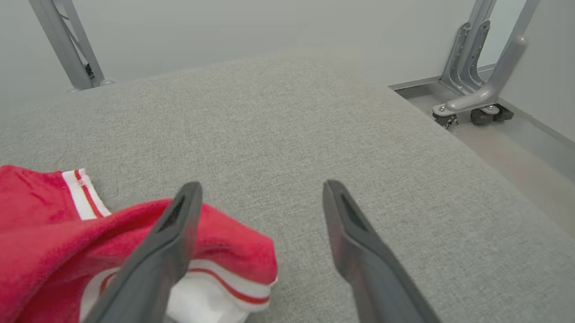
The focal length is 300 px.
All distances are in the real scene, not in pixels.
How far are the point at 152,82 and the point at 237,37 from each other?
0.341 meters

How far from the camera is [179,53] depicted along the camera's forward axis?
63.4cm

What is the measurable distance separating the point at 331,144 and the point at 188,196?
0.631 feet

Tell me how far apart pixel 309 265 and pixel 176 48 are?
1.947 ft

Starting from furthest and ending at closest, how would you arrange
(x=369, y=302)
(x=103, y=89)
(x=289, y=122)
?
(x=103, y=89), (x=289, y=122), (x=369, y=302)

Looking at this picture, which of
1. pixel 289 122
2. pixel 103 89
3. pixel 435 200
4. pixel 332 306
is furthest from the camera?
pixel 103 89

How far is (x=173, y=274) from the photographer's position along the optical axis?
0.077 m

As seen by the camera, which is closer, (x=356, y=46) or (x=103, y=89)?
(x=103, y=89)

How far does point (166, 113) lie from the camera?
302 millimetres

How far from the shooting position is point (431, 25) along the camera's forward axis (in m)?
0.797

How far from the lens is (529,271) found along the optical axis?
188 mm

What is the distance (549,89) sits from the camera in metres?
0.682

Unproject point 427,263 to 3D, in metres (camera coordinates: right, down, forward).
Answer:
(0.084, 0.061, 0.188)

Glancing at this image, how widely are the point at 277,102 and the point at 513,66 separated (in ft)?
2.301

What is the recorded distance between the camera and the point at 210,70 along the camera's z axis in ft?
1.295

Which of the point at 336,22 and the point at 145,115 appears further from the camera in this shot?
the point at 336,22

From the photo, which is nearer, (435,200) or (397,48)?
(435,200)

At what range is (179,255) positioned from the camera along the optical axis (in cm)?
7.8

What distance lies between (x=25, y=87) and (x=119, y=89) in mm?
372

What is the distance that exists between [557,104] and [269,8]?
2.104 feet

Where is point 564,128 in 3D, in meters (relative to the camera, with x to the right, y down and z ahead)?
(0.578, -0.070, 0.667)

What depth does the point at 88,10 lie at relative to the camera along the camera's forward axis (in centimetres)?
52.2

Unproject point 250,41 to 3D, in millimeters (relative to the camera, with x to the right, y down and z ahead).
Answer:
(-85, -271, 675)
